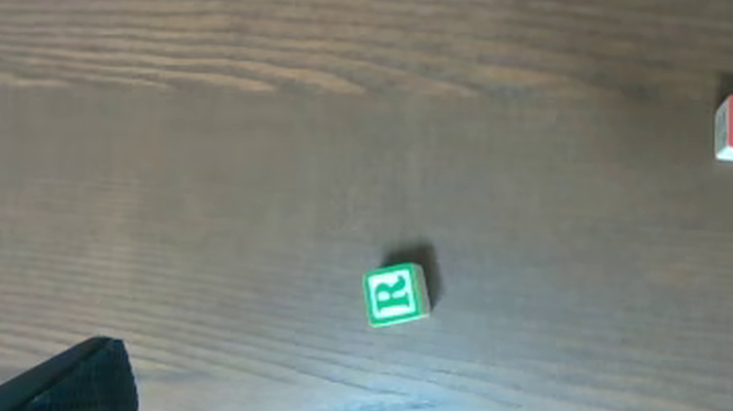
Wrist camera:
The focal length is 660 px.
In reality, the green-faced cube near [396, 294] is 3.5cm wide.
